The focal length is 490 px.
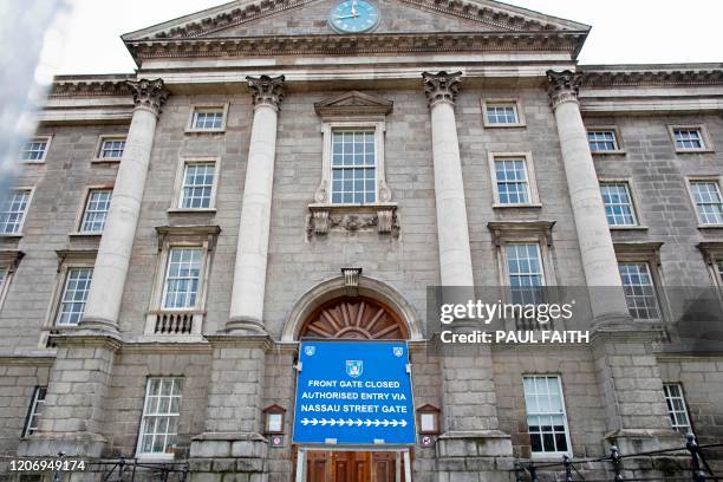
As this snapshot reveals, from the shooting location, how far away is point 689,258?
59.2 ft

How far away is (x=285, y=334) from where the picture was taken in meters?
15.3

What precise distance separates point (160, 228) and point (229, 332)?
4909 mm

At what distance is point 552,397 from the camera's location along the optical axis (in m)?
14.7

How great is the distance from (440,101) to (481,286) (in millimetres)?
7295

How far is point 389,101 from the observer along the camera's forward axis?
1897 centimetres

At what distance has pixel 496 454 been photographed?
13.0 m

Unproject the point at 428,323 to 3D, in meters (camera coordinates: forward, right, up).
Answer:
(15.32, 2.09, -2.57)

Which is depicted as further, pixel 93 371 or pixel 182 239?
pixel 182 239

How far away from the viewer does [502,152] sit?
718 inches

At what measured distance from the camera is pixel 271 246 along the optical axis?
16703 millimetres

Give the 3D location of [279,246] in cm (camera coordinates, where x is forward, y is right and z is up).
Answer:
(1670, -280, -18)

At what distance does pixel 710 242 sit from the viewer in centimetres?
1806

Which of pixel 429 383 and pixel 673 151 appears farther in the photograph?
pixel 673 151

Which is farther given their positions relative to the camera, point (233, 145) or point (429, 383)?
point (233, 145)

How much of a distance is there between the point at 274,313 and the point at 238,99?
9.17m

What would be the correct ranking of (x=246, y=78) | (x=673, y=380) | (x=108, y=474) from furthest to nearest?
1. (x=246, y=78)
2. (x=673, y=380)
3. (x=108, y=474)

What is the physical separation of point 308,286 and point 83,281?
8.78 metres

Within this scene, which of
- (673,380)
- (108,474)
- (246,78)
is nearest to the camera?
(108,474)

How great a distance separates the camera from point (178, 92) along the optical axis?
19.8 metres

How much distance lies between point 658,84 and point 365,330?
16653 millimetres

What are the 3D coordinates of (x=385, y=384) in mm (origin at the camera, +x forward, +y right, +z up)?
(14555, 719, -4263)

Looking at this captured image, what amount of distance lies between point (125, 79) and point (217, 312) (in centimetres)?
1183
